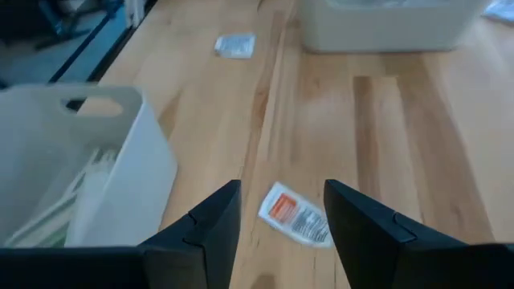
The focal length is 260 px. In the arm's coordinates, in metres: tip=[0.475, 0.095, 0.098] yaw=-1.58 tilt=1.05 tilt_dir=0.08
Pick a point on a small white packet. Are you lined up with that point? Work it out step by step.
Small white packet: pixel (293, 216)
Spot straight below the gripper: (298, 256)
Error right in the image ≈ -0.001 m
Error up in the image ≈ 0.029 m
Image right, in the arm's axes = (cos(yaw), sin(yaw)) = (cos(-1.58), sin(-1.58)) = (-0.009, -1.000)
Image up, in the arm's axes = (-sin(yaw), cos(yaw)) = (1.000, -0.009)
Move = error right × image right + error up × image up = -0.001 × (-0.009, -1.000) + 0.029 × (1.000, -0.009) = (0.029, 0.001) m
Goal = tip + move = (0.475, 0.095) + (0.029, 0.001) = (0.504, 0.096) m
Length of the move = √(0.029² + 0.001²) = 0.029 m
Lined up (within 0.02 m)? 0.029 ≥ 0.02, so no
